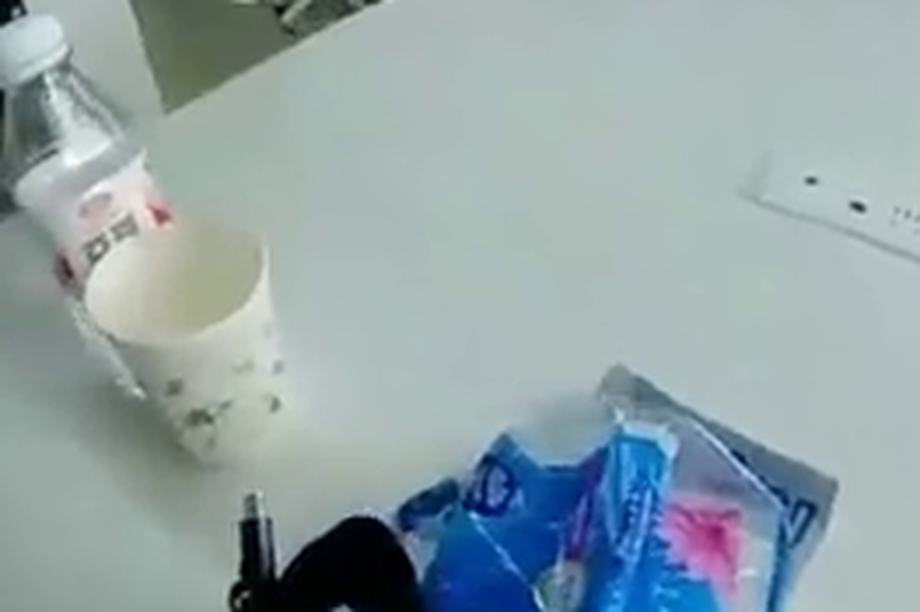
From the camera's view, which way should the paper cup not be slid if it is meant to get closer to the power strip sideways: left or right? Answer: left
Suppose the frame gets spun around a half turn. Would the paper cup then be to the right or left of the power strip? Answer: right
